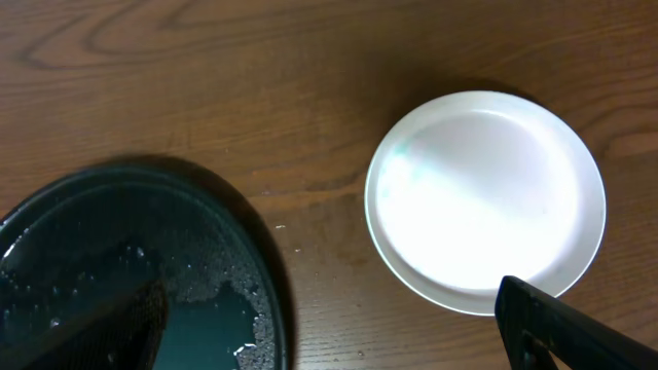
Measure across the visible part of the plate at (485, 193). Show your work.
Real size: about 19.8 cm
Edge pixels: (370, 234), (596, 168)
Apparent size = sqrt((596 - 370)^2 + (234 - 168)^2) = 235 px
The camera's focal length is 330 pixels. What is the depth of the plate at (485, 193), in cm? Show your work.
Depth = focal length * real size / apparent size = 330 * 19.8 / 235 = 27.8 cm
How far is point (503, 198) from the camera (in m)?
0.297
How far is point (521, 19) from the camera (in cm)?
32.9
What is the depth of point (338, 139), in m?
0.338
